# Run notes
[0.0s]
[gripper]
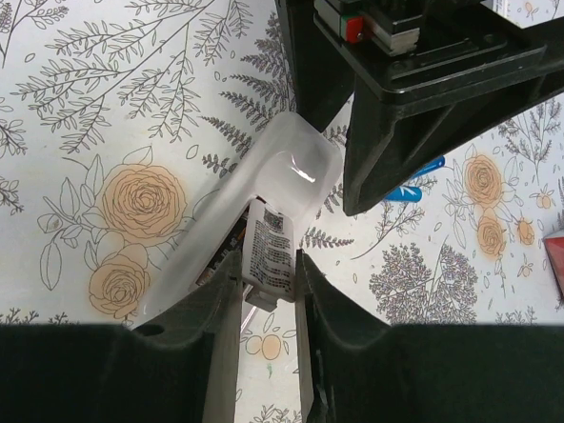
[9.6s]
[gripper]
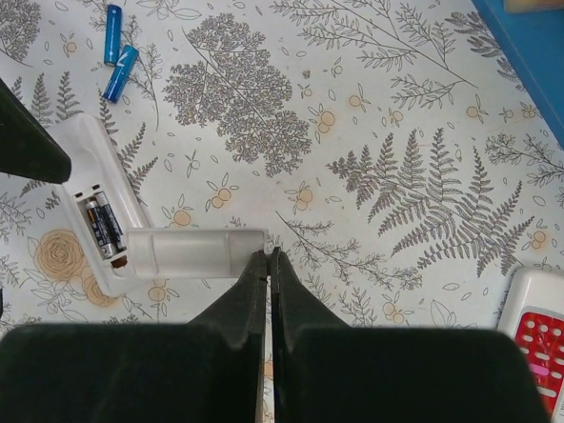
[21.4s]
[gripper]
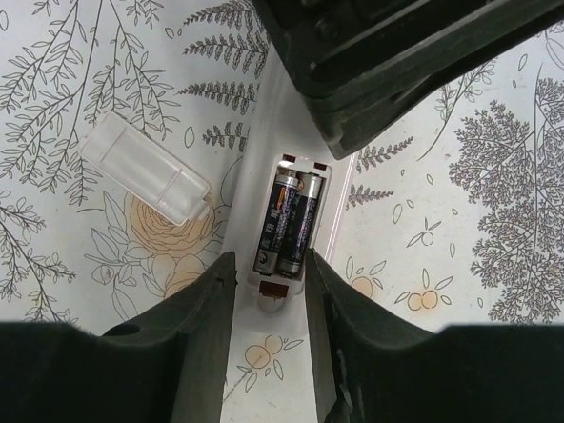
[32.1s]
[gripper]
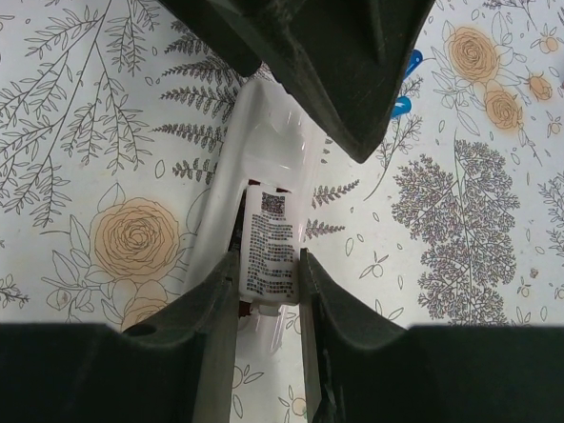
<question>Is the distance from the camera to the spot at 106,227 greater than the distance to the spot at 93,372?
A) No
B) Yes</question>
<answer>B</answer>
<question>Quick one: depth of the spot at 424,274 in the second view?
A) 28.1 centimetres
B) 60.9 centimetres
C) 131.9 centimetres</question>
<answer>A</answer>
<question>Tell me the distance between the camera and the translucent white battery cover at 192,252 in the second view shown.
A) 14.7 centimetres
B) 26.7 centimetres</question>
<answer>A</answer>
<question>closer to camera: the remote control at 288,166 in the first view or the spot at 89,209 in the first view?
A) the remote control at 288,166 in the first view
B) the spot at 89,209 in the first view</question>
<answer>B</answer>
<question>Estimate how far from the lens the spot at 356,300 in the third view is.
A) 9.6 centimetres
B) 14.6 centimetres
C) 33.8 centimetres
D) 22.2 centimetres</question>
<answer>A</answer>
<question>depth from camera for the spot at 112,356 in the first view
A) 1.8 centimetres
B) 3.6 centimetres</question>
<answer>B</answer>
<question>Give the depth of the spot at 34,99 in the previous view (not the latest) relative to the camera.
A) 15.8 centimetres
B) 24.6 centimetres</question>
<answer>A</answer>
